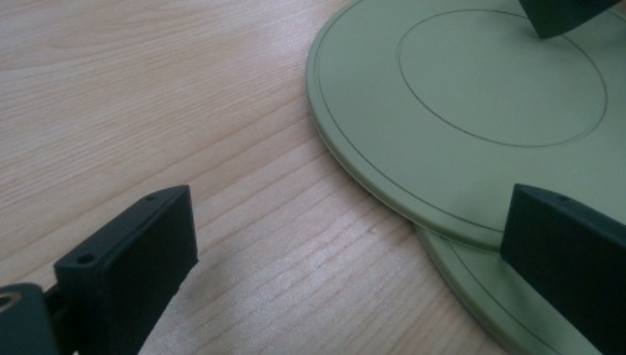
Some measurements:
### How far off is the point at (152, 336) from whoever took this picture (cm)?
9.5 cm from the camera.

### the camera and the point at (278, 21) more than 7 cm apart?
Yes

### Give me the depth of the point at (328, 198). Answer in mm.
It's about 120 mm away.

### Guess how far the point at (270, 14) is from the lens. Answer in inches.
Roughly 7.0 in from the viewpoint.

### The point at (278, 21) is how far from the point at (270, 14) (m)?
It's about 0.008 m.

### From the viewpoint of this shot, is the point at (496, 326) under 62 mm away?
No

